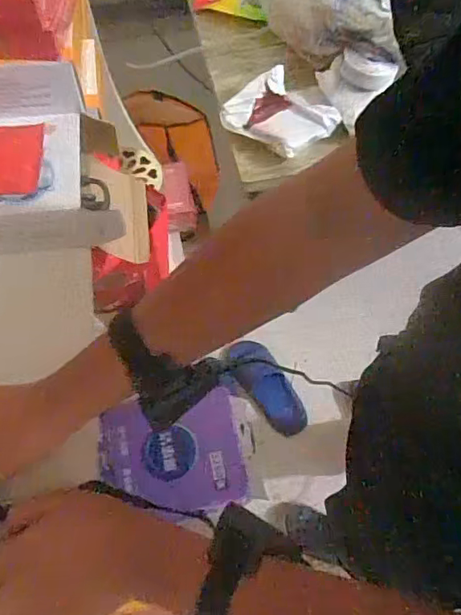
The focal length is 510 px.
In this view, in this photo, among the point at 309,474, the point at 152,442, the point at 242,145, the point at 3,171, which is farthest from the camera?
the point at 309,474

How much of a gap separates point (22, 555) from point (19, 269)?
28.2cm

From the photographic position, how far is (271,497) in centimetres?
128.3

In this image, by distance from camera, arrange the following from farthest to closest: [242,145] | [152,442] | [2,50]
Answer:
1. [242,145]
2. [152,442]
3. [2,50]

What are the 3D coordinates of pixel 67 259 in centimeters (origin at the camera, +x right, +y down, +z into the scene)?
(-17.5, -5.3, 55.1)

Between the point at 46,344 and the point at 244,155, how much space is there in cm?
46.9

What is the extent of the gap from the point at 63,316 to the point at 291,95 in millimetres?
571

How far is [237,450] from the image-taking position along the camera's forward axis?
0.72 meters

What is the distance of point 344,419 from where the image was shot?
1.36 meters

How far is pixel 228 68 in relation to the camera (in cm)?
96.2

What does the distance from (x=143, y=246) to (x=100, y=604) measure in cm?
36.9

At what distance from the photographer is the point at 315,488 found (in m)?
1.30

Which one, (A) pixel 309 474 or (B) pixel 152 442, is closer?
(B) pixel 152 442

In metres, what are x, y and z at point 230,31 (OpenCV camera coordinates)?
(0.002, -0.546, 0.999)

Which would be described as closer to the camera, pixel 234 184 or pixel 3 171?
pixel 3 171

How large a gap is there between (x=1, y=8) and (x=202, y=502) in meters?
0.59

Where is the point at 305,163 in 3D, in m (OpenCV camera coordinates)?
(0.124, -0.240, 0.840)

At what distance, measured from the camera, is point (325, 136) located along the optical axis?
0.84m

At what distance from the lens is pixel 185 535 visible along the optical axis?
0.40 m

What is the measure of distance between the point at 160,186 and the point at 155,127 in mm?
347

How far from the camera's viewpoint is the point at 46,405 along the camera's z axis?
0.41m

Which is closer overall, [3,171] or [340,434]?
[3,171]

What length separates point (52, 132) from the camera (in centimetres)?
53.9
